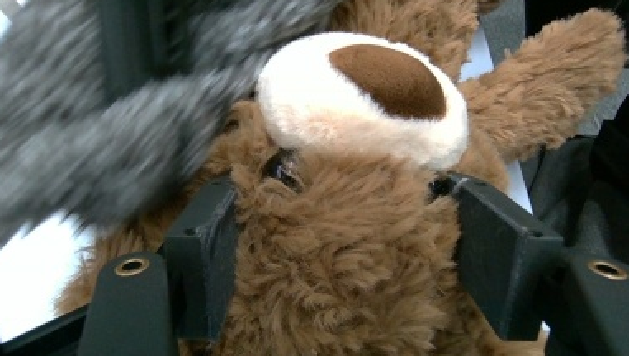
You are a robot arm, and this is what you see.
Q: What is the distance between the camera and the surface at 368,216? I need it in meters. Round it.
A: Around 0.08 meters.
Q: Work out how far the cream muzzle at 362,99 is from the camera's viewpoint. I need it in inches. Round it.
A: Around 3 inches.
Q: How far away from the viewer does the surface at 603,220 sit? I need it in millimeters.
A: Around 250 millimeters.
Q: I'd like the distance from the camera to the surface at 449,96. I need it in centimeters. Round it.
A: Around 9 centimeters.
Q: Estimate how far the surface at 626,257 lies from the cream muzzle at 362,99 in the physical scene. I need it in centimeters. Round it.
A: Around 25 centimeters.
